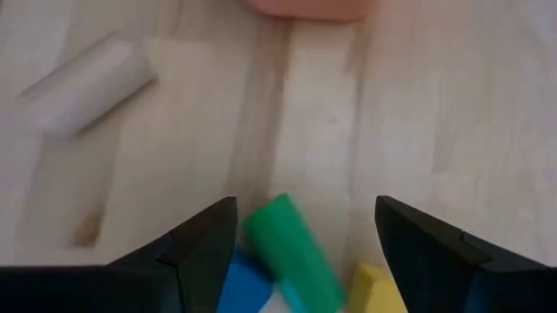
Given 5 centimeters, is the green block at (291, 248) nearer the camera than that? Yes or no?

no

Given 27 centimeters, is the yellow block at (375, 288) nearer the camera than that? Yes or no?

yes

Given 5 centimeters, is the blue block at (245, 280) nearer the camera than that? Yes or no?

no

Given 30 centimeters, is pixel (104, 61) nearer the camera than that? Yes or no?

yes

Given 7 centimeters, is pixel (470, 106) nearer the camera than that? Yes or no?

no

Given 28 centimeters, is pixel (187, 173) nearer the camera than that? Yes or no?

yes

